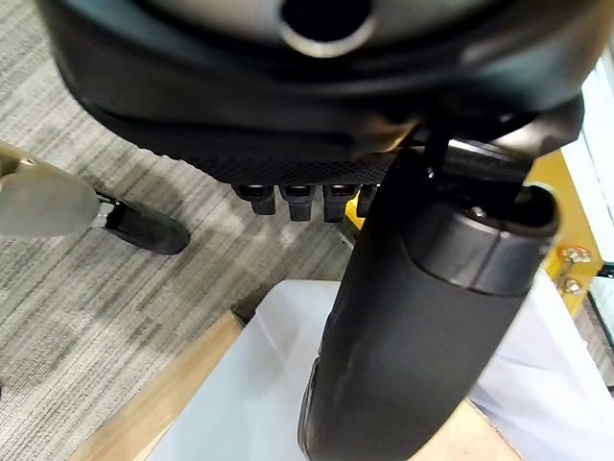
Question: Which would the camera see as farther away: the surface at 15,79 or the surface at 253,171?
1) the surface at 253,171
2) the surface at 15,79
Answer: 2)

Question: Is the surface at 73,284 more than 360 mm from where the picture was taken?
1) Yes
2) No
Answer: 1)

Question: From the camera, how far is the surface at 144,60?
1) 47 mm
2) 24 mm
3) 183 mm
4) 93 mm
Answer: 1)

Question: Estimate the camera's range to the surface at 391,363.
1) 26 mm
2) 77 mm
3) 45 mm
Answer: 2)

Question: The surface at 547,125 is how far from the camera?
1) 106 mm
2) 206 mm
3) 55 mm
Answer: 3)

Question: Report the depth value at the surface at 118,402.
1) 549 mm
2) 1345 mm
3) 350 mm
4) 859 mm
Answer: 1)

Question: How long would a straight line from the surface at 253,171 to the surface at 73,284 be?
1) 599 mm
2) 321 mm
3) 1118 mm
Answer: 1)

